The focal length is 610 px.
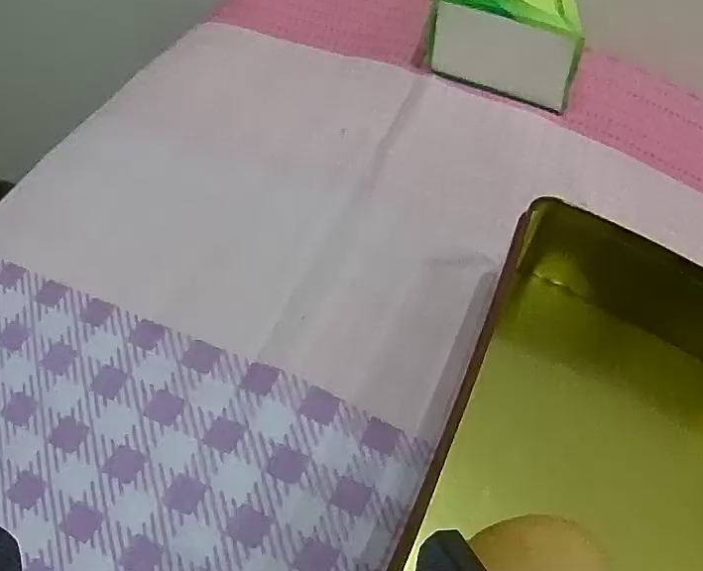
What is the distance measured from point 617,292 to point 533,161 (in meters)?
0.109

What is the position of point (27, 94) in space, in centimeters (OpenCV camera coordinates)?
(-42.0, -27.5, 71.5)

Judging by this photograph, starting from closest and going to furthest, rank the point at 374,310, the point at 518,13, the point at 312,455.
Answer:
1. the point at 312,455
2. the point at 374,310
3. the point at 518,13

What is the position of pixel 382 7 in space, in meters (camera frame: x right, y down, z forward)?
(0.034, -0.222, 0.455)

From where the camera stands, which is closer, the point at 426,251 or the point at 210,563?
the point at 210,563

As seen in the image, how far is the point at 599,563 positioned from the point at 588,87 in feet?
1.182

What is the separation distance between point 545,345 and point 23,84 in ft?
2.434

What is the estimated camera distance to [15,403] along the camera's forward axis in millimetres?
205

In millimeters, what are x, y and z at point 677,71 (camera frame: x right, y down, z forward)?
(281, -184, 439)

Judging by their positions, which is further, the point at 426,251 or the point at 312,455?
the point at 426,251

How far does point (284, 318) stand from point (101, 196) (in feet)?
0.381

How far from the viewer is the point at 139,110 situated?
1.082 ft

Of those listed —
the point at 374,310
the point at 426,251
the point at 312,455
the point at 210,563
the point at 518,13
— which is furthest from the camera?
the point at 518,13

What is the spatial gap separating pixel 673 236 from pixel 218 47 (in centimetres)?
30.8

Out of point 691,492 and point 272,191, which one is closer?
point 691,492

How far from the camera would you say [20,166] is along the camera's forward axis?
830 mm

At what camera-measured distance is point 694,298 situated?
243mm

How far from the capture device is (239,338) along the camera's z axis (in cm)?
23.7

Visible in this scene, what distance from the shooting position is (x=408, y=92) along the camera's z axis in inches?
14.55

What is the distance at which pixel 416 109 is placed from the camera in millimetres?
358

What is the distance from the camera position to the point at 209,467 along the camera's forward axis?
20.1cm

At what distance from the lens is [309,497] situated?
0.200m

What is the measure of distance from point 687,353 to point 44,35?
28.44 inches
